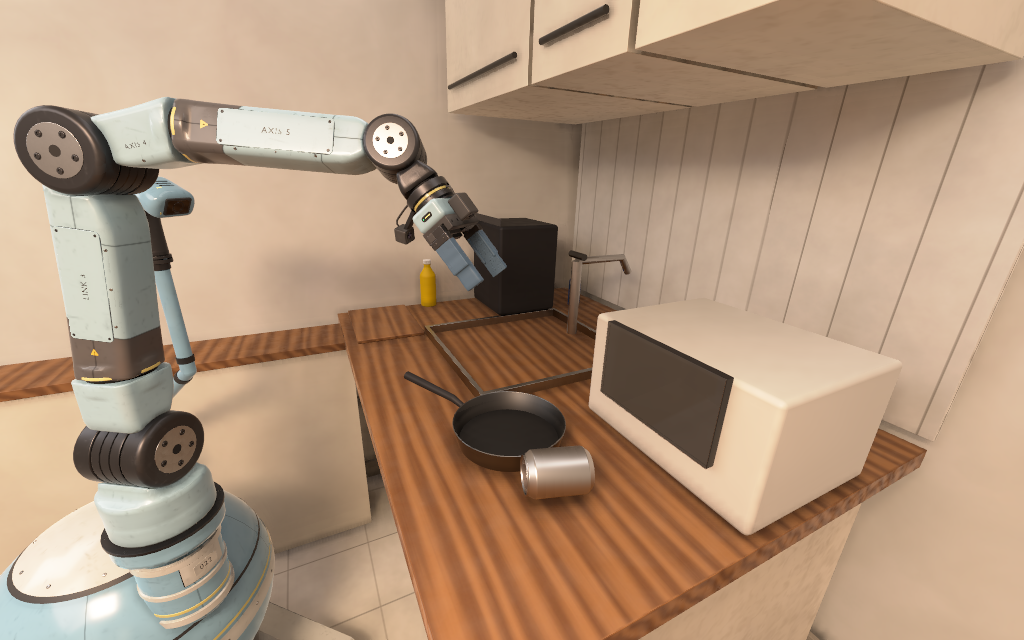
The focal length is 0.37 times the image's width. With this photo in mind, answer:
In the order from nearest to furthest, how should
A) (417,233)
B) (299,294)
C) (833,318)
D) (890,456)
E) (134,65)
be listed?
(890,456), (833,318), (134,65), (299,294), (417,233)

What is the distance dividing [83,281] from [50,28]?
117.7 cm

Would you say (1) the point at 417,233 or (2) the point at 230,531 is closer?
(2) the point at 230,531

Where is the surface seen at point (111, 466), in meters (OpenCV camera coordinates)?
(-0.669, 0.245, 0.682)

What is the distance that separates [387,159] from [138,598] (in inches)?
38.38

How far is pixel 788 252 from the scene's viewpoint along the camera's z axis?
3.887 ft

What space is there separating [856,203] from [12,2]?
7.619 feet

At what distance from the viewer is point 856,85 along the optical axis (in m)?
0.994

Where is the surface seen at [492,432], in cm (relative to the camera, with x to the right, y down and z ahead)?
(-4.6, 26.7, 96.9)

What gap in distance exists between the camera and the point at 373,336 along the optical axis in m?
1.475

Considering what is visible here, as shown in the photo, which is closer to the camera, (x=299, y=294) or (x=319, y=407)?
(x=319, y=407)

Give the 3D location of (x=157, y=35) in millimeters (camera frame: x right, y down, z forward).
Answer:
(-1104, -886, 1271)

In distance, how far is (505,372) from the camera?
1.270 metres

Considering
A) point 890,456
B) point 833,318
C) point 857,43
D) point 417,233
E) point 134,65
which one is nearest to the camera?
point 857,43

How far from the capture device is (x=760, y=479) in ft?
2.189

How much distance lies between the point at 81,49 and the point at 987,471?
2656 mm

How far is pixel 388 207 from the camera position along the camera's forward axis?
1.735 m

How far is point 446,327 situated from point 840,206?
126.2 centimetres

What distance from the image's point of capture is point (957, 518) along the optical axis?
1.002 m

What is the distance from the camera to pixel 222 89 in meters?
1.378

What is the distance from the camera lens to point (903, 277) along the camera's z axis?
0.962m

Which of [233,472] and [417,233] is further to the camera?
[417,233]

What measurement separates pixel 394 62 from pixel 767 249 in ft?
4.908
